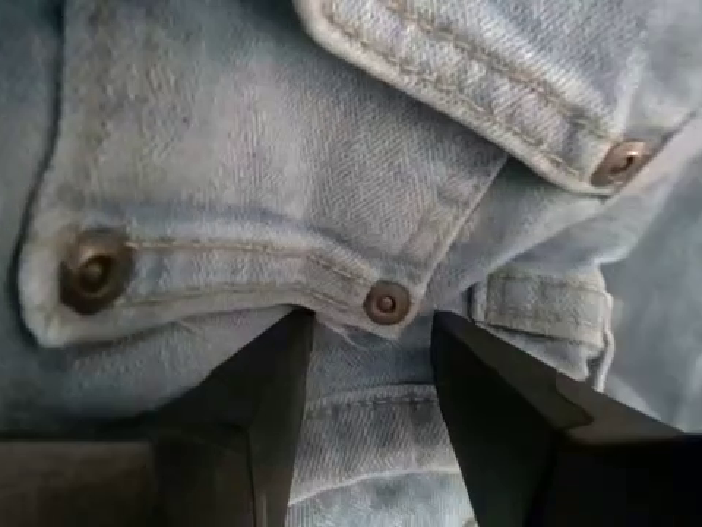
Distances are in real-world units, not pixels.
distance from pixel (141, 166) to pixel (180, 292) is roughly 0.023 meters
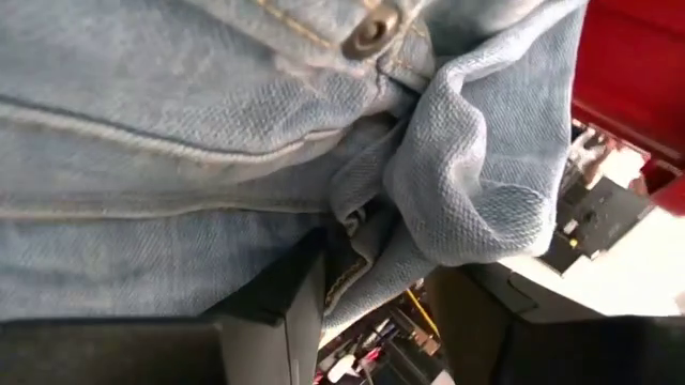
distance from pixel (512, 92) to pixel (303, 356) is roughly 0.081 meters
